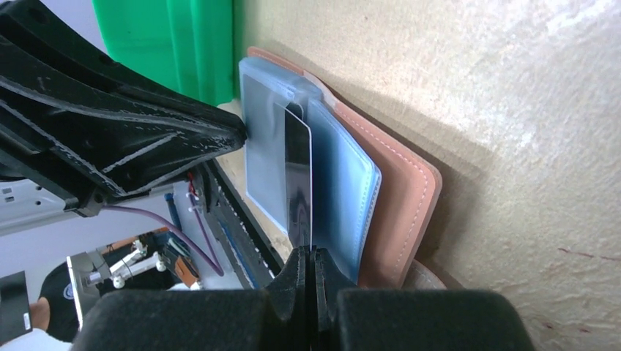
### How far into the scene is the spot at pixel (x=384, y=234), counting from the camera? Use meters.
around 0.123 m

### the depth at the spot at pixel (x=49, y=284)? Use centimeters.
around 154.7 cm

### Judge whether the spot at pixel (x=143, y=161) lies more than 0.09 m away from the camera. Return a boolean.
true

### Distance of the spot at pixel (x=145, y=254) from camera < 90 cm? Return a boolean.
false

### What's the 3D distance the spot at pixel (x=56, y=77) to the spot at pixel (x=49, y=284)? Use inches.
around 75.7 in

